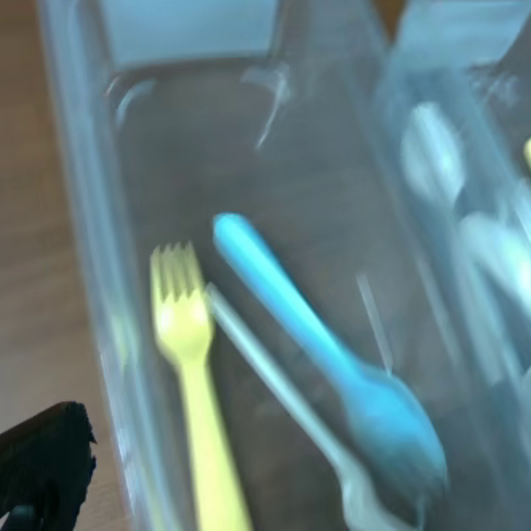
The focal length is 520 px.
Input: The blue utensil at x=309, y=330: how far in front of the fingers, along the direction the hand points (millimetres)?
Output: about 156 millimetres
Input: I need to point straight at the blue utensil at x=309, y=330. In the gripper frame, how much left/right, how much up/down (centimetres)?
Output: left by 1.6 centimetres / down by 8.9 centimetres
